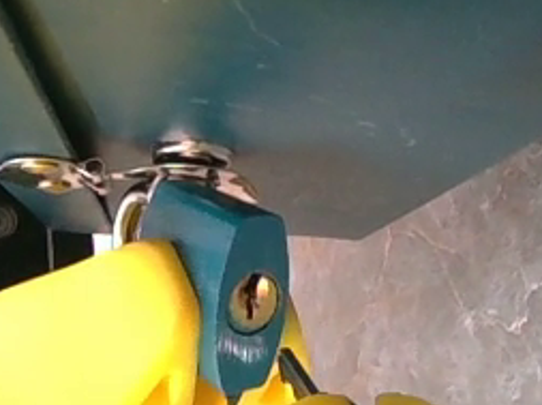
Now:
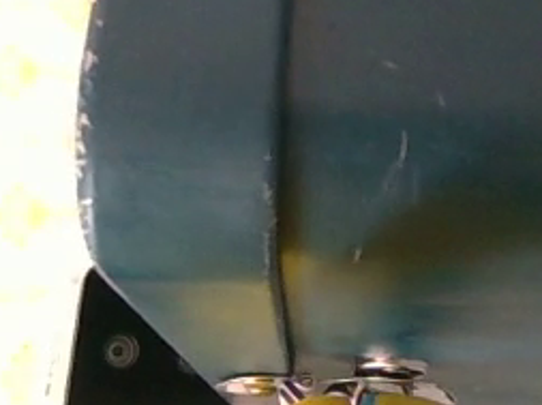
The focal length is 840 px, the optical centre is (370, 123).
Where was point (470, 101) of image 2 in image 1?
moved
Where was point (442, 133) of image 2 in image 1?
moved
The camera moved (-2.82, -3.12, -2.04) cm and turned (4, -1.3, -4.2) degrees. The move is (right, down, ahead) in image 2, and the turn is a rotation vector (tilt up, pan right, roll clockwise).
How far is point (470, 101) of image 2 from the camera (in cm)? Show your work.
In image 1: it moved, so can't triangulate
Depth by eye ≈ 6.4 cm
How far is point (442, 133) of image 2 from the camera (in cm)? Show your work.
In image 1: it moved, so can't triangulate
Depth by eye ≈ 6.3 cm
